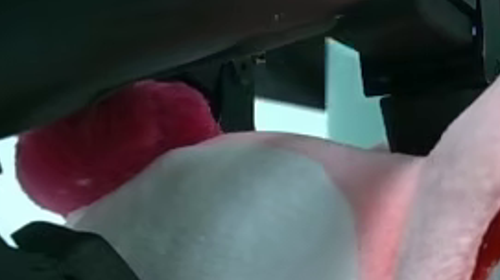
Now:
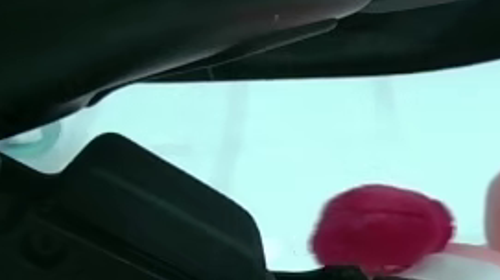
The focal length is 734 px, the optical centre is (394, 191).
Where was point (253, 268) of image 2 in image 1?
on the gripper
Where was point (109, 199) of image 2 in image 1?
on the gripper
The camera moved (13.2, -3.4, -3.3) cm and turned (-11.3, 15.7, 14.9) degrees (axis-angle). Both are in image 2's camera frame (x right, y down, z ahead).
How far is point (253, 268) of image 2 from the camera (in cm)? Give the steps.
Same point in image 1: it moves with the camera, so can't triangulate
Depth: about 10.4 cm
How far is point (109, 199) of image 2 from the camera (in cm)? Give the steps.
Same point in image 1: it moves with the camera, so can't triangulate
Depth: about 9.4 cm
